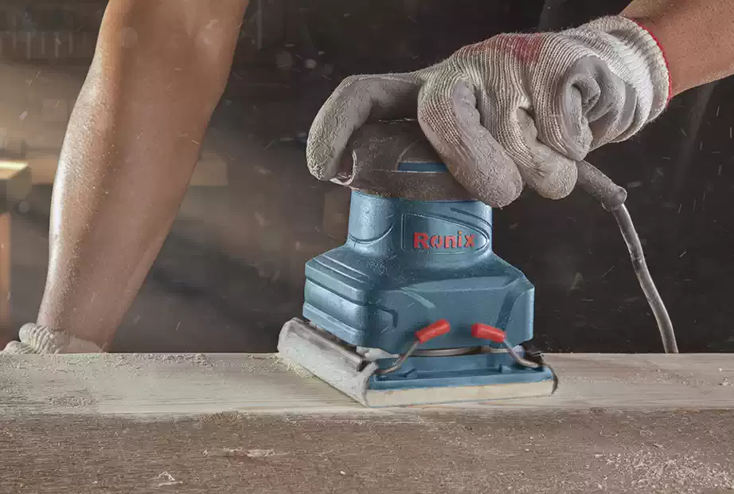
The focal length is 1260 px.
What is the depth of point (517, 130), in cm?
67.1
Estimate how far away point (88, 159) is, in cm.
91.2
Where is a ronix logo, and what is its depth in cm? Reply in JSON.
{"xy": [443, 241], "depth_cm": 65.4}
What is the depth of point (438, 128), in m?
0.64
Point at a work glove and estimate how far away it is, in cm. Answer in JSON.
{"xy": [510, 106], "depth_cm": 66.9}
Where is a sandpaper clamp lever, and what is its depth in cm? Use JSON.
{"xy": [417, 342], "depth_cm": 63.8}
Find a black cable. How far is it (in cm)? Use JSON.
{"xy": [632, 241], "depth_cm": 74.8}
